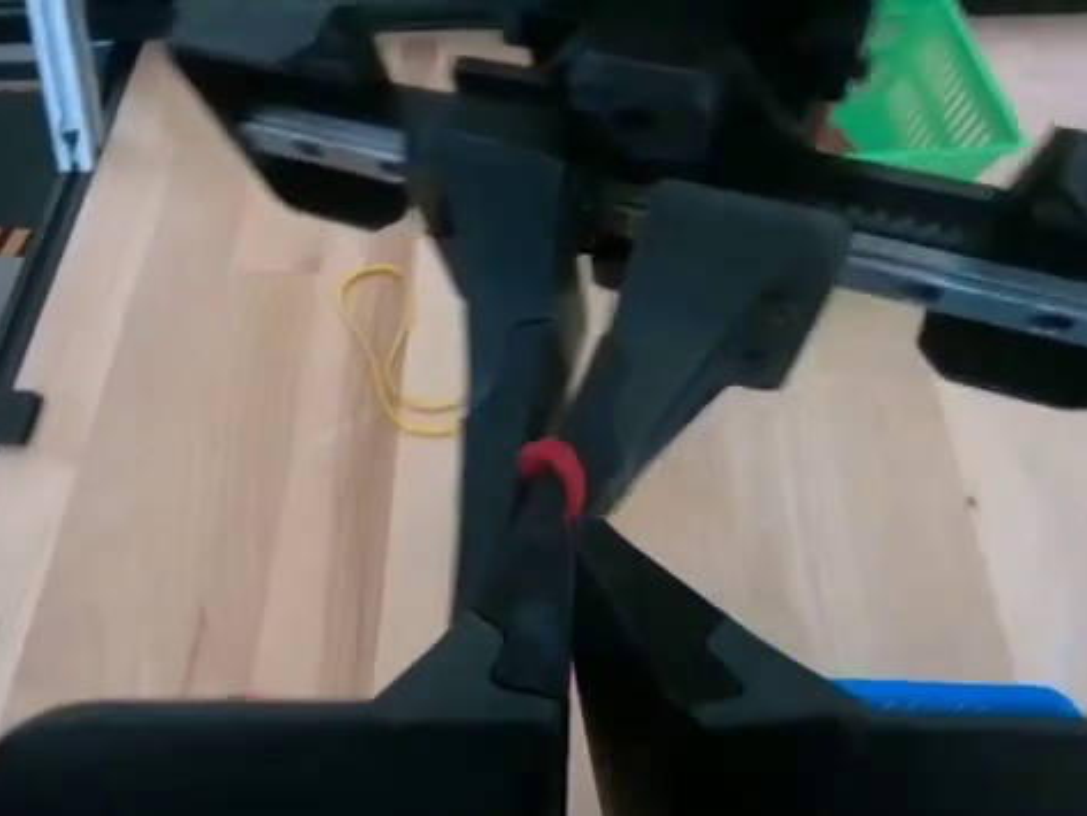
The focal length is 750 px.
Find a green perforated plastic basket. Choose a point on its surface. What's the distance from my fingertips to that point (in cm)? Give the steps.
Where the fingertips would meet: at (578, 543), depth: about 10.9 cm
Green perforated plastic basket: at (924, 118), depth: about 36.3 cm
Ahead = object depth - fingertip depth = 36.3 - 10.9 = 25.4 cm
Right of the fingertips: about 19.5 cm
Down from the fingertips: about -16.4 cm
Total distance = sqrt(ahead^2 + right^2 + down^2) = sqrt(25.4^2 + 19.5^2 + (-16.4)^2) = 36.0 cm
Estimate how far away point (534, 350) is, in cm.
12.4
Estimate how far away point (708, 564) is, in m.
0.291
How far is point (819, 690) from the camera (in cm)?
6.0
